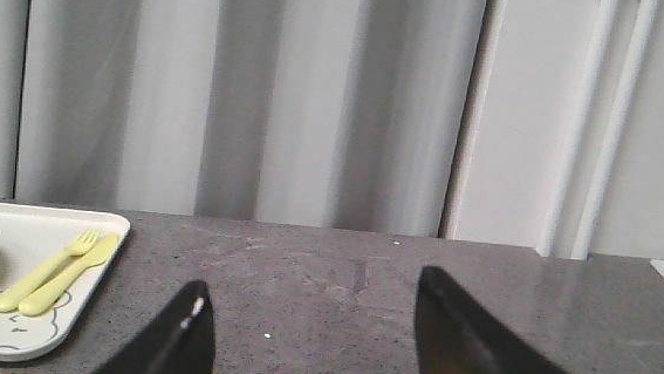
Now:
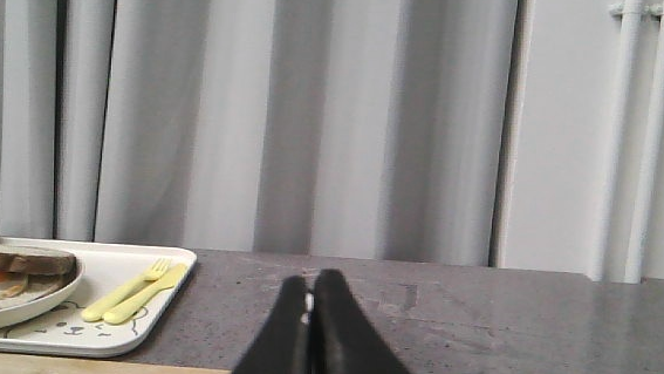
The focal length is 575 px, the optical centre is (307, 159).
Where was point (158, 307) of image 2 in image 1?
[84, 292]
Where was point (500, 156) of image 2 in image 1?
[461, 125]
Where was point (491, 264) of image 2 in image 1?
[442, 234]
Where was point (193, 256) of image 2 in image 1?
[127, 223]
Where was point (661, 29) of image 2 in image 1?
[642, 1]
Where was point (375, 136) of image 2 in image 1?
[331, 97]
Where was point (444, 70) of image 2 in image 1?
[410, 29]
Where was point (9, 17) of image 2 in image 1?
out of view
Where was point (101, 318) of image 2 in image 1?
[16, 307]
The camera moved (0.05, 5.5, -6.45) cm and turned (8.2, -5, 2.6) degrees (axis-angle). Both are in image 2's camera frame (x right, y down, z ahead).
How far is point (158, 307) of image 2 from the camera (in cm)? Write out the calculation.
Same point in image 1: (84, 292)
Lens distortion: small
With the camera's turn undone = (84, 292) rotated by (-8.2, 5, -2.6) degrees = (140, 386)
Disparity in y = 386 - 307 = 79 px
Pixels from centre = 386 - 159 = 227 px
Depth = (focal length * move down - pixels from centre * move ahead) / disparity = (575 * 5.5 - 227 * (-6.45)) / 79 = (3162.5 - (-1464.15)) / 79 = 4626.65 / 79 = 58.6 cm
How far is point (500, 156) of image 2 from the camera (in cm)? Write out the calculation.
Same point in image 1: (461, 125)
Lens distortion: small
With the camera's turn undone = (461, 125) rotated by (-8.2, 5, -2.6) degrees = (517, 199)
Disparity in y = 199 - 156 = 43 px
Pixels from centre = 199 - 159 = 40 px
Depth = (focal length * move down - pixels from centre * move ahead) / disparity = (575 * 5.5 - 40 * (-6.45)) / 43 = (3162.5 - (-258)) / 43 = 3420.5 / 43 = 79.5 cm
